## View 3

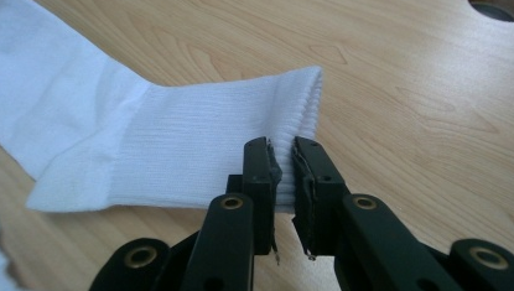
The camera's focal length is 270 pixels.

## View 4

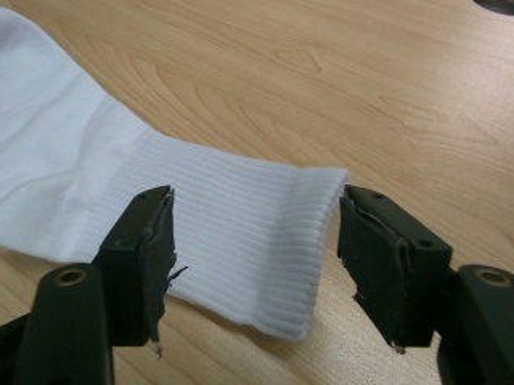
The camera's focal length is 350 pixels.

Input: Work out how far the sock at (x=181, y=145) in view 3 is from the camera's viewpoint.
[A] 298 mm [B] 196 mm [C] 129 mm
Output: [C] 129 mm
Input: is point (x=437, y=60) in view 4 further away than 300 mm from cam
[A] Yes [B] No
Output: [B] No
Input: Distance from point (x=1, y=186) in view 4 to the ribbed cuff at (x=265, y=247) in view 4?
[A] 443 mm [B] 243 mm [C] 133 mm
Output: [C] 133 mm
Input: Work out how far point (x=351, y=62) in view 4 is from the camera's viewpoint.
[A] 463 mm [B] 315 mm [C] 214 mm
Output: [C] 214 mm
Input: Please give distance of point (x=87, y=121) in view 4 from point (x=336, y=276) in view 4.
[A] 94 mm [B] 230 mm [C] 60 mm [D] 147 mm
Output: [D] 147 mm
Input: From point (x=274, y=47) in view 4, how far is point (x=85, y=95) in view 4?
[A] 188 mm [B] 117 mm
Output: [B] 117 mm
